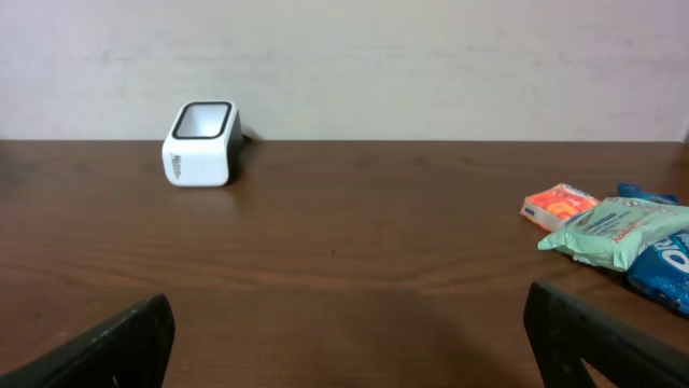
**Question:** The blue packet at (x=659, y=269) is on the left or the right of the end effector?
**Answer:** Right

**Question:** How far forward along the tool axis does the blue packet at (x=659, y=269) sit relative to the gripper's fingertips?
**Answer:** 17.7 centimetres

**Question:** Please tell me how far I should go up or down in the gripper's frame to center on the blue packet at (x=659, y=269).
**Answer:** Down by 11.6 centimetres

